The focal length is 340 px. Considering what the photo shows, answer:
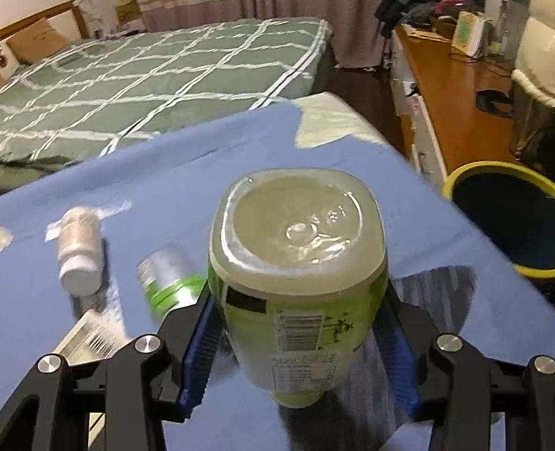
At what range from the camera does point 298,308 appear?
83mm

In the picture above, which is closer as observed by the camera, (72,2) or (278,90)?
(278,90)

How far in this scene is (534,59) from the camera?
0.39 metres

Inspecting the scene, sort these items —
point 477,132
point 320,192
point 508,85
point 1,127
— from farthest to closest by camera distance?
point 1,127 > point 508,85 > point 477,132 > point 320,192

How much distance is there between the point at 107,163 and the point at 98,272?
194mm

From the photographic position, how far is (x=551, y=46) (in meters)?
0.33

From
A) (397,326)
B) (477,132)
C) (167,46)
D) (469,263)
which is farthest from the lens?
(167,46)

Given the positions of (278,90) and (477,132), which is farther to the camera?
(278,90)

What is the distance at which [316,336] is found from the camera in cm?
9.2

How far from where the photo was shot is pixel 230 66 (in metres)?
1.25

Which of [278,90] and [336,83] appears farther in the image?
[336,83]

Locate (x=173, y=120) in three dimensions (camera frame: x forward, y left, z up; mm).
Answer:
(922, 301, 295)

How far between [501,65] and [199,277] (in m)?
1.62

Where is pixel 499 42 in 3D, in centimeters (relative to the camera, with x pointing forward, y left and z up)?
(129.4, -113.3, 91.4)

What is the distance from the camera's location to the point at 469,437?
0.149 feet

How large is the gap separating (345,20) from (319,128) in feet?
8.34

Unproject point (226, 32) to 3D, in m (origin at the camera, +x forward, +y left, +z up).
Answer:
(1.766, 0.315, 1.121)

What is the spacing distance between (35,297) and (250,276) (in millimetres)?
317

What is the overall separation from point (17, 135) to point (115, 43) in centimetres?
149.4

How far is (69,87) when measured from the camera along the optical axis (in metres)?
1.45

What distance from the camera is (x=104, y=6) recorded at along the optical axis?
8.143 feet

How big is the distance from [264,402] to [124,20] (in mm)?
3677

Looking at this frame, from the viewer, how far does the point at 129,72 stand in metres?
1.45
